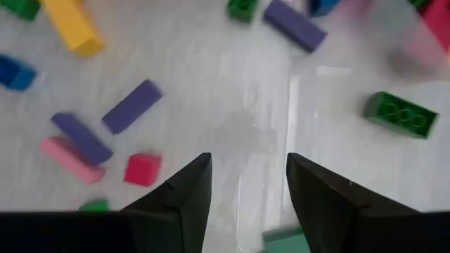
**Question:** Which way across the photo must the green block located at (389, 111) be dragged so that it reaches the purple bar located at (282, 16)? Answer right or left.
**Answer:** left

**Question:** In the wrist camera image, does the pink bar located at (57, 147) need to be moved right or left to be at the small red block located at (144, 164)?
**Answer:** right

**Question:** Compared with the small red block located at (144, 164), is the green block located at (389, 111) down or up in the picture?
**Answer:** up

**Question:** If the fingers spread to 2 cm, is the green block located at (389, 111) too wide for them? True or false?
**Answer:** true

**Question:** Which way in the image, up or down, should the robot move the small red block located at (144, 164) to put it at the purple bar located at (282, 16)?
**Answer:** up

